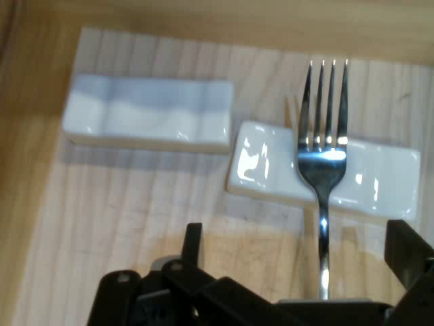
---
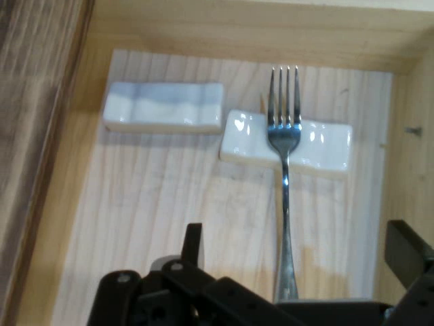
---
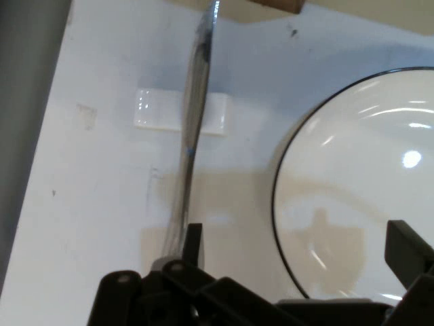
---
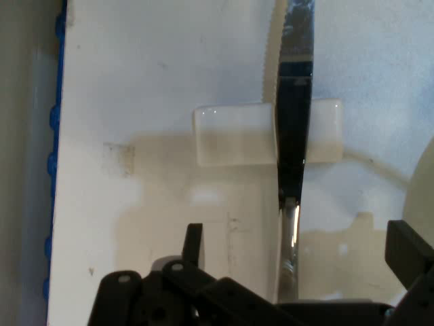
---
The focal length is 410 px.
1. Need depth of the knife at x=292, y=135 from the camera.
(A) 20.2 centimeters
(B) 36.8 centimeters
A
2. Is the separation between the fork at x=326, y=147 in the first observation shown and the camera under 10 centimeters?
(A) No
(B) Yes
A
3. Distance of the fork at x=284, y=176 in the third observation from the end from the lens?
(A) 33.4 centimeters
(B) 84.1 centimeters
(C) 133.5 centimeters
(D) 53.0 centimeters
A
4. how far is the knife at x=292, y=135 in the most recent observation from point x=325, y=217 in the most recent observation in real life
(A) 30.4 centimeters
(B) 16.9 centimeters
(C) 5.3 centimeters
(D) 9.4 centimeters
C
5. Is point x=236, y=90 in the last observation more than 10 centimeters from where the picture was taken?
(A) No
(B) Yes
B
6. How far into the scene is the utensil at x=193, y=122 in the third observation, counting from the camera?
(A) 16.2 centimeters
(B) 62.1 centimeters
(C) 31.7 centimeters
C
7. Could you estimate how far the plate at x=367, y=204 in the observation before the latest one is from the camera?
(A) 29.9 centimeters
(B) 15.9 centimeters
A
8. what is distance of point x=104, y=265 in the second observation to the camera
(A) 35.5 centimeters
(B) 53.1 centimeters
A
